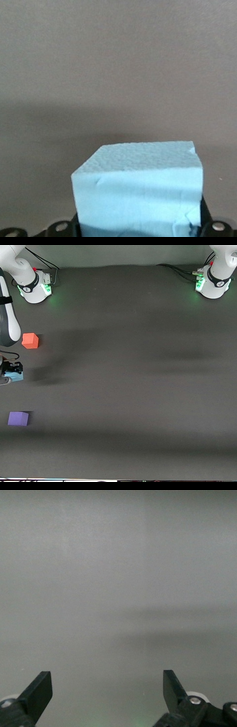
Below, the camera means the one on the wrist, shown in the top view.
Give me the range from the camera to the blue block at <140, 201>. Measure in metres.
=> 0.112 metres
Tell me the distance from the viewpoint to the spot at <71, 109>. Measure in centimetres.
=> 27.4 centimetres
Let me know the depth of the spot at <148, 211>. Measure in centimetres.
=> 11.2 centimetres
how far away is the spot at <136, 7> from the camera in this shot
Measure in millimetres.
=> 246 millimetres
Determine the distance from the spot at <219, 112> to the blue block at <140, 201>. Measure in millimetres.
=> 178 millimetres
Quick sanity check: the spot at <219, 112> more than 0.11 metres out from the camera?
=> Yes
